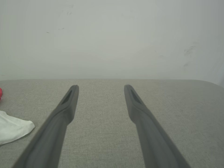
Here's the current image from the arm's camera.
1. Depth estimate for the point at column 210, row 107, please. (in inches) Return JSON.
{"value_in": 14.7}
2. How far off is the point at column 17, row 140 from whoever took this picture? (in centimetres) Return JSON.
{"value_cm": 20.7}
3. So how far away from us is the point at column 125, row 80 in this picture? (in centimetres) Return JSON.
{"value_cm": 49.6}
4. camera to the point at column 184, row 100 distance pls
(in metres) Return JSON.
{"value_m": 0.390}
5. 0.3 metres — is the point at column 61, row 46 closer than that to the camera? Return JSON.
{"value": false}
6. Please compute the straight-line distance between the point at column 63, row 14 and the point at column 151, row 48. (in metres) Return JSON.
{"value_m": 0.500}
